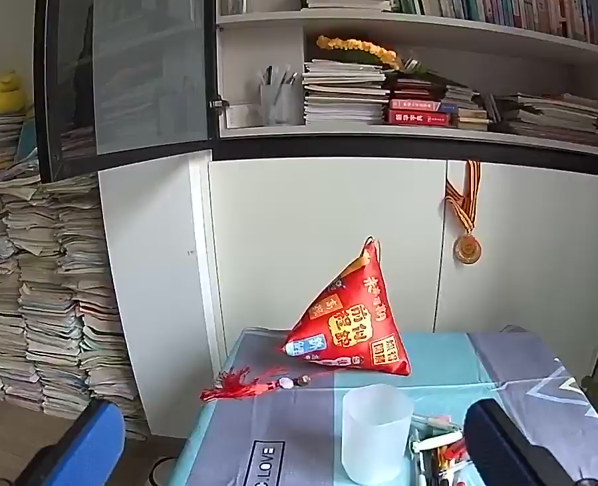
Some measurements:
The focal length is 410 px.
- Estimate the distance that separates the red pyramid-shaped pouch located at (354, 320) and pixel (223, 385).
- 22.0 centimetres
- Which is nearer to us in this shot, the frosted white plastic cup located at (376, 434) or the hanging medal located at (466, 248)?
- The frosted white plastic cup
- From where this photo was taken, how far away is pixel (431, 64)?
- 105.4 centimetres
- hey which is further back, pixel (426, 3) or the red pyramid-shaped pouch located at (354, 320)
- Pixel (426, 3)
